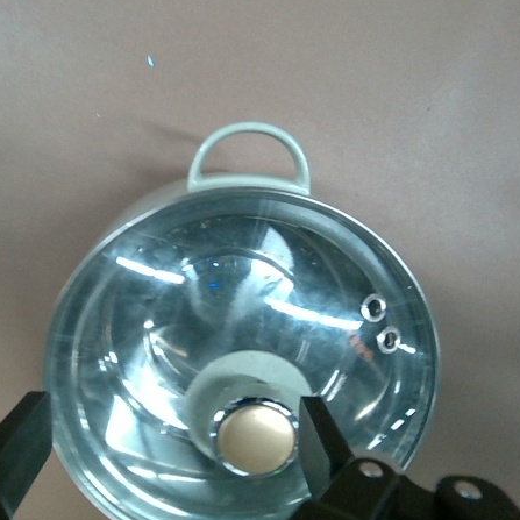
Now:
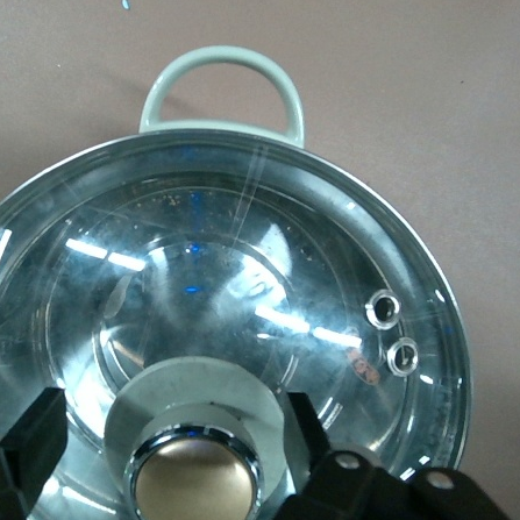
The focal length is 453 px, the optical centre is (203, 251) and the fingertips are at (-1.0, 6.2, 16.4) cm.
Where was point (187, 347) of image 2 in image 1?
[221, 339]
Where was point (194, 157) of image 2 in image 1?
[230, 205]
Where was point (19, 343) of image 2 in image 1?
[91, 351]
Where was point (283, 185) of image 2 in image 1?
[296, 220]
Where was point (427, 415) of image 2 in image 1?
[410, 380]
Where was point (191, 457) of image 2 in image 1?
[251, 418]
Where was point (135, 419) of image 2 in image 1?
[205, 397]
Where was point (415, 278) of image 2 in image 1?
[397, 285]
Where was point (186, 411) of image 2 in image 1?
[243, 388]
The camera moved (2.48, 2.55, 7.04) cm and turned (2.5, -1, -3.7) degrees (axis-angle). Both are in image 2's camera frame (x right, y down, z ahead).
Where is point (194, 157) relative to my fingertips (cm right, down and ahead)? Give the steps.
Match in image 1: (230, 205)
Lens distortion: small
Without the rotation = (230, 205) rotated by (-2.5, 1, 3.7) degrees = (240, 227)
Shift in y = 227 − 157 = 70 px
Pixels from centre = 227 − 251 = -24 px
Depth = (focal length × move down − pixels from centre × move ahead) / shift = (453 × 2.55 − (-24) × 7.04) / 70 = (1155.15 − (-168.96)) / 70 = 1324.11 / 70 = 18.9 cm
Right of the camera = (x − centre x) × depth / focal length = (194 − 203) × 18.9 / 453 = -0.4 cm
Down from the camera = (y − centre y) × depth / focal length = (157 − 251) × 18.9 / 453 = -3.9 cm
From the fingertips = (right, down, depth) − fingertips = (-0.4, -3.9, 18.9) − (-1.0, 6.2, 16.4) = (0.6, -10.1, 2.5) cm
Between the fingers? no
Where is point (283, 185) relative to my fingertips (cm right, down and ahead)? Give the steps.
Match in image 1: (296, 220)
Lens distortion: small
Without the rotation = (296, 220) rotated by (-2.5, 1, 3.7) degrees = (305, 246)
Shift in y = 246 − 185 = 61 px
Pixels from centre = 246 − 251 = -5 px
Depth = (focal length × move down − pixels from centre × move ahead) / shift = (453 × 2.55 − (-5) × 7.04) / 61 = (1155.15 − (-35.2)) / 61 = 1190.35 / 61 = 19.5 cm
Right of the camera = (x − centre x) × depth / focal length = (283 − 203) × 19.5 / 453 = 3.4 cm
Down from the camera = (y − centre y) × depth / focal length = (185 − 251) × 19.5 / 453 = -2.8 cm
From the fingertips = (right, down, depth) − fingertips = (3.4, -2.8, 19.5) − (-1.0, 6.2, 16.4) = (4.4, -9.0, 3.1) cm
Between the fingers? no
